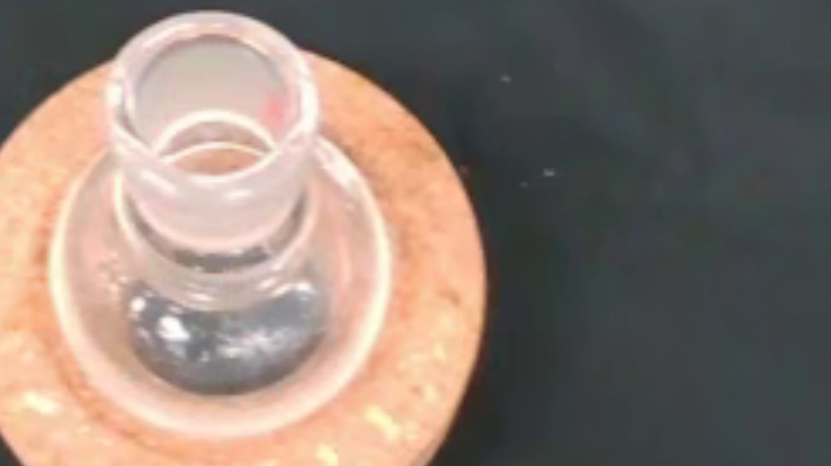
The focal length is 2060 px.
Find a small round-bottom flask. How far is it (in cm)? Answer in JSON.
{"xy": [221, 248], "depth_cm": 27.1}
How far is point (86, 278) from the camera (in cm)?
29.7
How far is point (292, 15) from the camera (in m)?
0.352
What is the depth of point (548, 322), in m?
0.342
